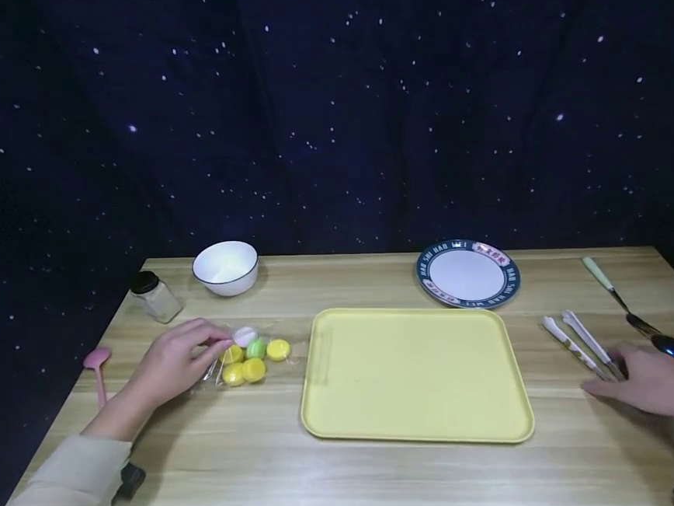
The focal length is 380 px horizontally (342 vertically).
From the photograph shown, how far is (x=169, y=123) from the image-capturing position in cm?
54.6

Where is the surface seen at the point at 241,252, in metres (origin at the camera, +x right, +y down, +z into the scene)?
(-0.169, 0.000, 0.680)

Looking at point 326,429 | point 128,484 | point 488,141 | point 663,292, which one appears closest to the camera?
point 128,484

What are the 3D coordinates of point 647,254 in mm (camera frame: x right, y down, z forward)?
(581, 3, 700)

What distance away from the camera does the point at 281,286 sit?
0.714 meters

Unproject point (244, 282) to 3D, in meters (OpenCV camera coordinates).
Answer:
(-0.167, 0.058, 0.690)

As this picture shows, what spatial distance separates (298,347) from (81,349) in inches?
13.48

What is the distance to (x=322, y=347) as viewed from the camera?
1.949ft

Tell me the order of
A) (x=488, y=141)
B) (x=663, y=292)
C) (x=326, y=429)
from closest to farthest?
(x=326, y=429)
(x=488, y=141)
(x=663, y=292)

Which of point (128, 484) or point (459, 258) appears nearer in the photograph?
point (128, 484)

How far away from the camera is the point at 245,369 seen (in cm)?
56.0

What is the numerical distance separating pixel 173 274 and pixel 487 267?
1.958 ft

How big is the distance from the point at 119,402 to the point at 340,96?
1.648 ft

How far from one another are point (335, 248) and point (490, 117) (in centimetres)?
37.0

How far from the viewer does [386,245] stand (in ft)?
2.435

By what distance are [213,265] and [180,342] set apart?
208mm

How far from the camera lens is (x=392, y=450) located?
0.493 metres

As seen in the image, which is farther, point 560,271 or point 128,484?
point 560,271

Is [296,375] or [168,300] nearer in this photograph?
[296,375]

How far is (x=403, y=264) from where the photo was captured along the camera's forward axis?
2.343ft

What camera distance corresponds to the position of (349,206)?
657mm

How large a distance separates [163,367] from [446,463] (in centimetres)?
37.7

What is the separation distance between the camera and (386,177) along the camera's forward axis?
0.615m
